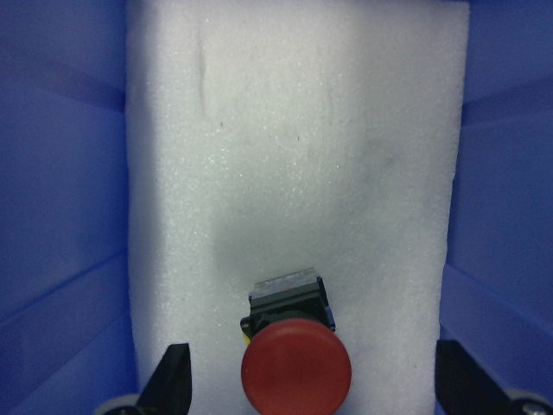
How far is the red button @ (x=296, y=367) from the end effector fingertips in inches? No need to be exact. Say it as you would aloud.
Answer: one inch
